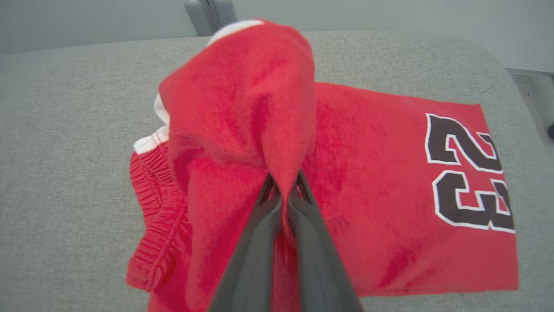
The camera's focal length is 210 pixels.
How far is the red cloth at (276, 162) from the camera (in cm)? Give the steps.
Real size ≈ 31.5 cm
Edges: (131, 173), (493, 148)
Apparent size = √((493 − 131)² + (173 − 148)²) = 363 px
Depth = focal length × real size ÷ apparent size = 210 × 31.5 ÷ 363 = 18.2 cm
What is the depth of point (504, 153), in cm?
20.9
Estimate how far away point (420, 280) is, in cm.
14.9
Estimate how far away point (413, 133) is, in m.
0.19
